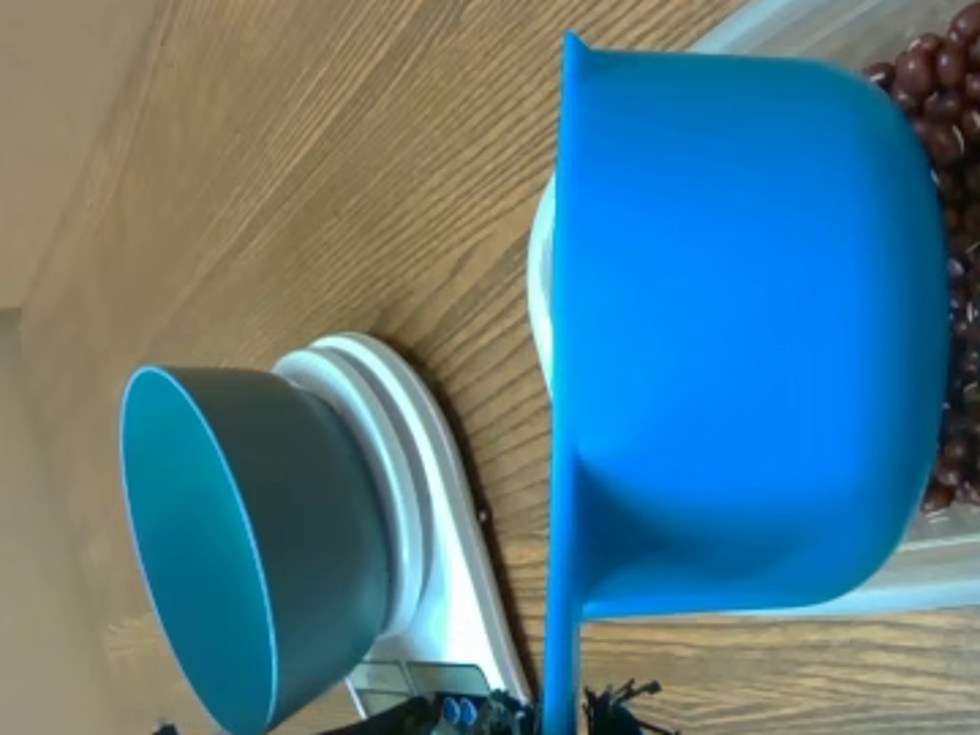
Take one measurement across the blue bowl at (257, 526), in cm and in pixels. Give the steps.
Physical size ~ 13.6 cm
Edges: (211, 371), (308, 700)
Size in pixels = sqrt((308 - 211)**2 + (700 - 371)**2) = 343 px
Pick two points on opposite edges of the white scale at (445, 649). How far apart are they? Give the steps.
Physical size ~ 17.0 cm
Edges: (336, 337), (439, 692)
Size in pixels = sqrt((439 - 336)**2 + (692 - 337)**2) = 370 px
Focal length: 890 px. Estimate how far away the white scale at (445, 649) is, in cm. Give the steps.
Distance from the camera = focal length * physical size / size in pixels = 890 * 17.0 / 370 = 40.9 cm
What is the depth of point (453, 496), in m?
0.37
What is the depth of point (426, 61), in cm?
35.8
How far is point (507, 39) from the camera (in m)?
0.32
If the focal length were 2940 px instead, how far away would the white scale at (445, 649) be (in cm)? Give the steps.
Distance from the camera = focal length * physical size / size in pixels = 2940 * 17.0 / 370 = 135.1 cm
